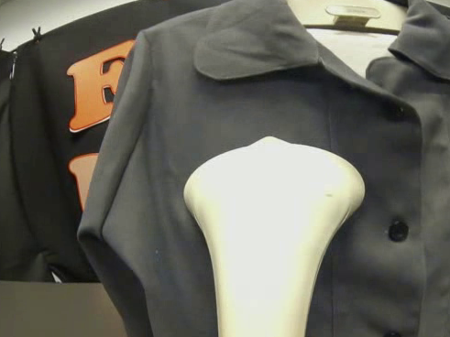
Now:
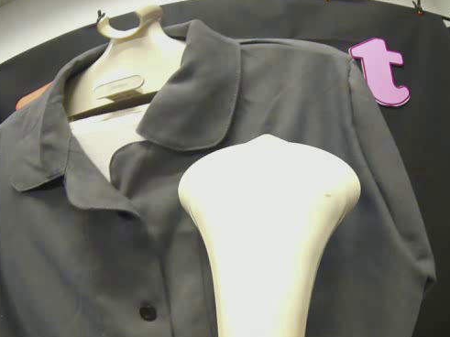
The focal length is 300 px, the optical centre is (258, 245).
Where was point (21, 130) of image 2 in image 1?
[207, 27]
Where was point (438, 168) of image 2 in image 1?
out of view
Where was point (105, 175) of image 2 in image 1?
[361, 76]
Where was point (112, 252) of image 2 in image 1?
[371, 159]
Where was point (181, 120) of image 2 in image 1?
[434, 53]
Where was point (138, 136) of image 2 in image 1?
[391, 55]
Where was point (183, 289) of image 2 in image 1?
[440, 207]
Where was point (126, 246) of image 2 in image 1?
[391, 153]
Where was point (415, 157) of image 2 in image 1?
out of view
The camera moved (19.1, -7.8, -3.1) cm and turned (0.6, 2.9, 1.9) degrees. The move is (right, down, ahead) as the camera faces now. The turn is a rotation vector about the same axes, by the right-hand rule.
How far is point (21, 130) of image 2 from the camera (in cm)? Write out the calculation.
In image 1: (207, 27)
Lens distortion: too large to triangulate
Depth by eye: about 22.5 cm
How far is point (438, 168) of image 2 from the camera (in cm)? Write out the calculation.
In image 1: out of view, so can't triangulate
Depth by eye: about 83.0 cm
